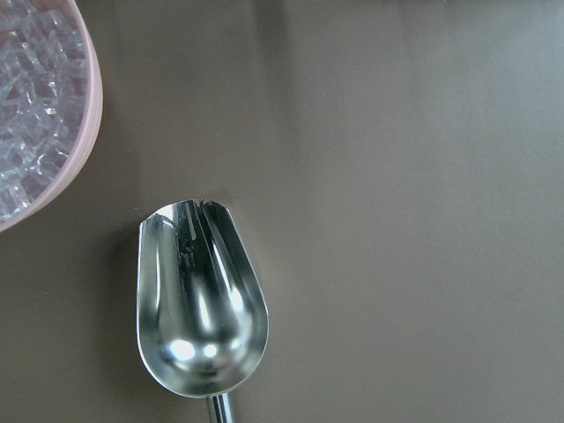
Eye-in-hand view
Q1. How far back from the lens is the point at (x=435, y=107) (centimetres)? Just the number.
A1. 35.6

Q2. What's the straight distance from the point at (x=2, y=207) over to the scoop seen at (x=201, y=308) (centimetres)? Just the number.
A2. 15.1

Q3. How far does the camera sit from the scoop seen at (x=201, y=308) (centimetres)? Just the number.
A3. 31.8

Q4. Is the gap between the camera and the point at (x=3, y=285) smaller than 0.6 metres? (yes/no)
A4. Yes.

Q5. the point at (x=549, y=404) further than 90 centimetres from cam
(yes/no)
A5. No.

